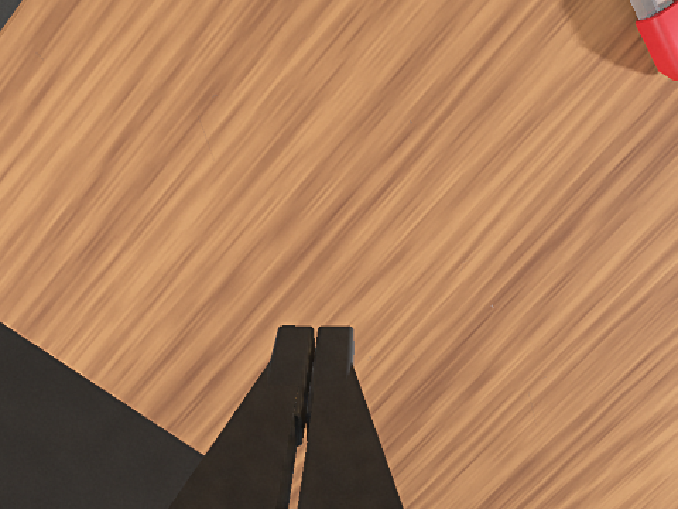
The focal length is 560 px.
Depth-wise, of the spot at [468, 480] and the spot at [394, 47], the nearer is the spot at [394, 47].
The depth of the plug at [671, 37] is 191 mm.
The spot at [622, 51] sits 205 mm from the camera.
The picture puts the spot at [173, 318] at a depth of 229 mm.
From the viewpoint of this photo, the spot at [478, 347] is 237 mm away.
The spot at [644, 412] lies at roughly 249 mm from the camera.
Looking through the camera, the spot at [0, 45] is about 200 mm away.
